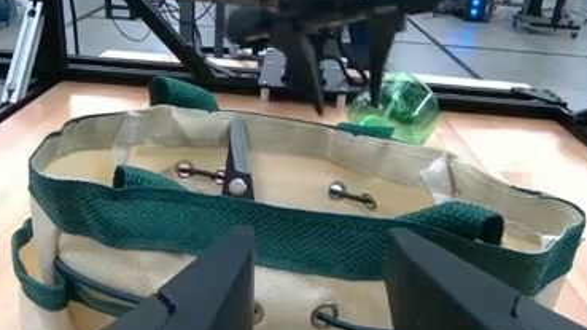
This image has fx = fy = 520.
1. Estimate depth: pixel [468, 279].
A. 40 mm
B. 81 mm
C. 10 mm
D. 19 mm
B
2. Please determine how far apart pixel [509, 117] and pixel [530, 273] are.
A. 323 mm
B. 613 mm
B
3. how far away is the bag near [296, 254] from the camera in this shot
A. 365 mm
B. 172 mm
B
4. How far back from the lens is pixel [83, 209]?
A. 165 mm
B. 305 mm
A
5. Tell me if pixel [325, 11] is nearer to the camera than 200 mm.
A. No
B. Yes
A
